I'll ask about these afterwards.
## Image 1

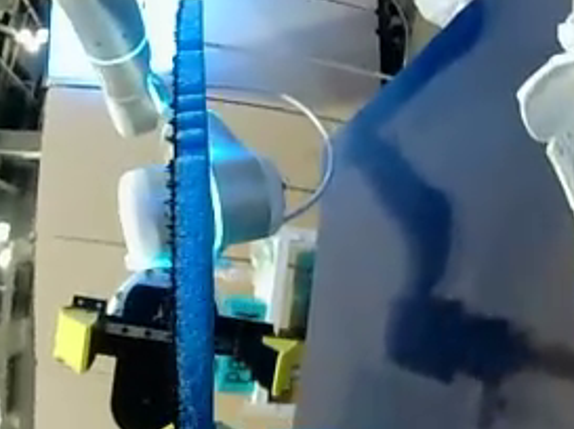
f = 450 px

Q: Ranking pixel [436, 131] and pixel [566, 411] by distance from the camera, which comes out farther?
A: Pixel [436, 131] is more distant.
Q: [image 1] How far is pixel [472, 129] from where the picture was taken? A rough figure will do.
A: It's 524 mm away.
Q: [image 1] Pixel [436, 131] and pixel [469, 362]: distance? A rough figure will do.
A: Estimated: 321 mm.
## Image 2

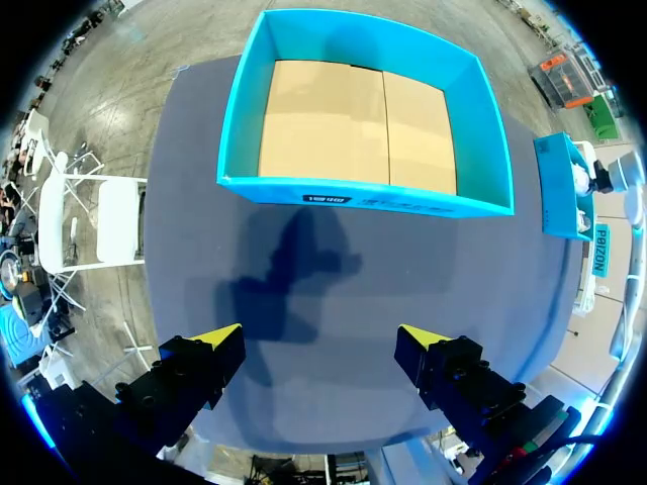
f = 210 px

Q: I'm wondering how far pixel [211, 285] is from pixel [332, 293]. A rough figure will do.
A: It's about 203 mm.
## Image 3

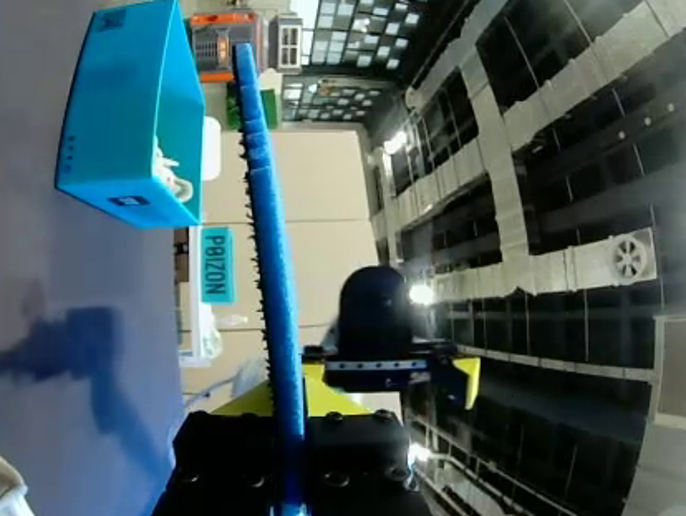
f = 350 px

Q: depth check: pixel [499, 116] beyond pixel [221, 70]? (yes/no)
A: Yes
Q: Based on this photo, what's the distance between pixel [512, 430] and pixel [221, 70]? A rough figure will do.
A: Looks like 6996 mm.
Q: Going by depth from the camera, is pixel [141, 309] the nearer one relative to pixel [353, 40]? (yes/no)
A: Yes
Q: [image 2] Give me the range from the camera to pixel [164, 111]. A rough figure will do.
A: Depth: 282 mm.
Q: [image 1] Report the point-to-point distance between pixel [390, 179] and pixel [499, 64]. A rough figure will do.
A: Estimated: 321 mm.
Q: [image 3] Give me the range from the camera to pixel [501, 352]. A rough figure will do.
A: 5786 mm from the camera.
